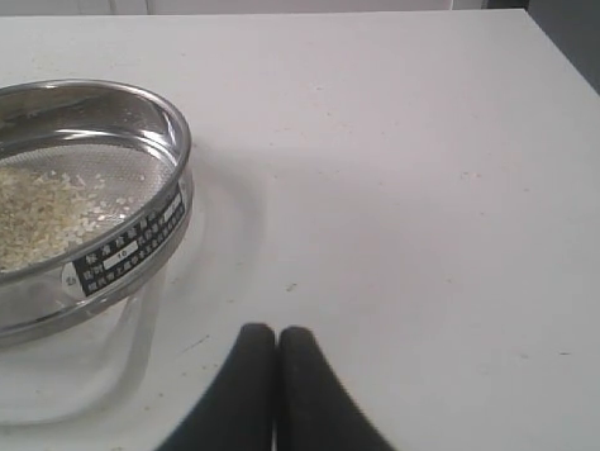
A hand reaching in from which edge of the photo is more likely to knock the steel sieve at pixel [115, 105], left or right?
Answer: left
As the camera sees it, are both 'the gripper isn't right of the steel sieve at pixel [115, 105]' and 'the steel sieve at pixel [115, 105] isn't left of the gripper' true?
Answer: no
